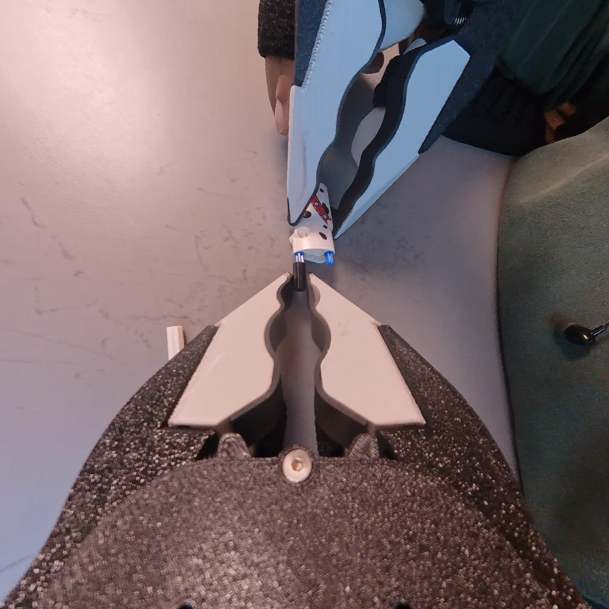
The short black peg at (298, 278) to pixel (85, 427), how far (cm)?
12.0

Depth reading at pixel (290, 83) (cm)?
12.6

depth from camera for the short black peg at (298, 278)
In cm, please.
14.6

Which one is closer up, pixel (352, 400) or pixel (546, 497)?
pixel (352, 400)

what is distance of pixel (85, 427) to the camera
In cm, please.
11.1

